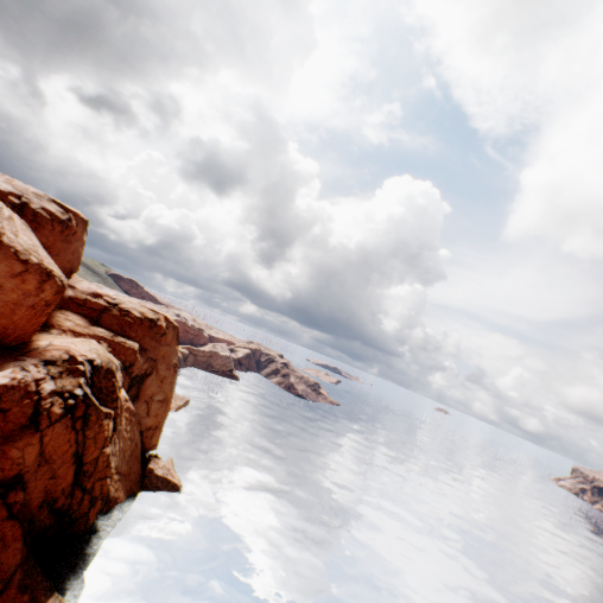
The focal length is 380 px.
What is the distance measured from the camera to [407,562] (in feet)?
176

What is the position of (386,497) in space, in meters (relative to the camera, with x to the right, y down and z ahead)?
(17.29, 39.48, 75.37)

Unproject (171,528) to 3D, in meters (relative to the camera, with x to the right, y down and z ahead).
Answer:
(-13.94, 24.76, 42.14)

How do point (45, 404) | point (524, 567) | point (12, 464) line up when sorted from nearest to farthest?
point (12, 464) < point (45, 404) < point (524, 567)

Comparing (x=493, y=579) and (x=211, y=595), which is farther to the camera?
(x=493, y=579)

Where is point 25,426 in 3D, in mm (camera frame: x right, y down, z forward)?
(-20449, 9384, 29506)

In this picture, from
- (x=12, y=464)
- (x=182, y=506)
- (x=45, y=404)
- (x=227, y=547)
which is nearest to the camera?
(x=12, y=464)

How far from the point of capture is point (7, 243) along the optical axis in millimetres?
33025

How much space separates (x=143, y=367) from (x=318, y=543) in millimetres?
33205

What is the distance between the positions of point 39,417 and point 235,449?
45474mm

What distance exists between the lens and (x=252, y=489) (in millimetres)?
57864

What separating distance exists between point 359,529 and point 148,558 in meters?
33.1

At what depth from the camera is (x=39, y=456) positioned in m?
30.1

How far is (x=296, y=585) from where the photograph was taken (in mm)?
40162

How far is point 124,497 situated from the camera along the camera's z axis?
143 ft

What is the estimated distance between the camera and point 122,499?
43.4m

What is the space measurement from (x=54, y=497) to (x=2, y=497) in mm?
5192

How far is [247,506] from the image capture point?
2071 inches

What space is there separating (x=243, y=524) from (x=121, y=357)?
2605 cm

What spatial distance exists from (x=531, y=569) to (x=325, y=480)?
132 feet

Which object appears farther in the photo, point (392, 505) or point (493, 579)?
point (392, 505)

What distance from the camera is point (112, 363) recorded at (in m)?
38.5

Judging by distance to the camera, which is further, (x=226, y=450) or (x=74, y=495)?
(x=226, y=450)
